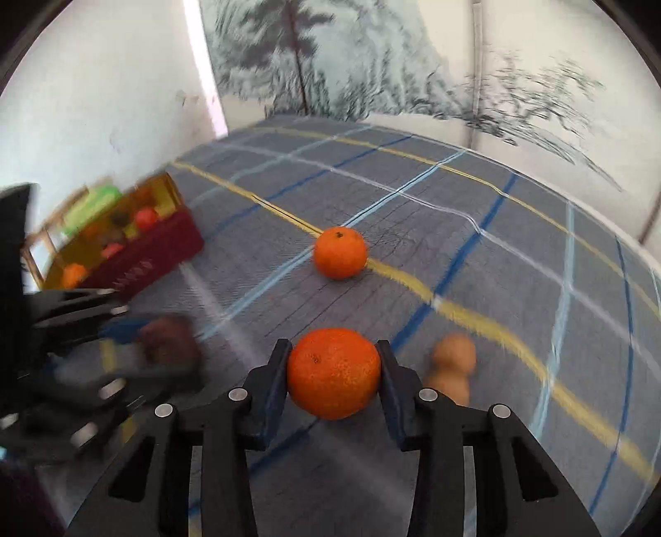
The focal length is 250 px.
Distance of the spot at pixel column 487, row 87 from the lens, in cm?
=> I'd estimate 34.5 centimeters.
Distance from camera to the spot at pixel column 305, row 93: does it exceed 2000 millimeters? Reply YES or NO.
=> NO
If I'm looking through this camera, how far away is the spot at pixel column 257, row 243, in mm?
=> It's roughly 223 millimeters from the lens.
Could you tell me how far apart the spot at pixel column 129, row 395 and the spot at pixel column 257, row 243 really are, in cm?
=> Roughly 17.0 centimeters in a straight line.
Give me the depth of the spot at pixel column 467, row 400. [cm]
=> I'd say 10.2 centimeters.
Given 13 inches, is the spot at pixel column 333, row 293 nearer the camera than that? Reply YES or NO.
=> YES
